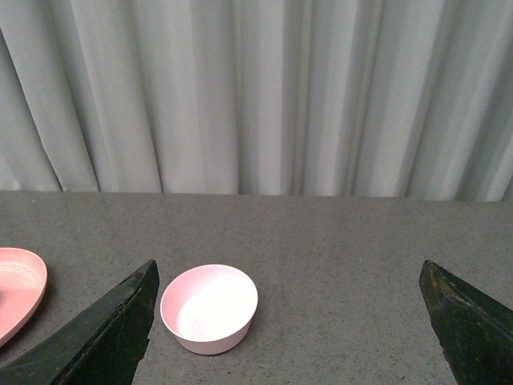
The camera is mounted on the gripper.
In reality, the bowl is 121 millimetres wide.
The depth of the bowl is 357 millimetres.
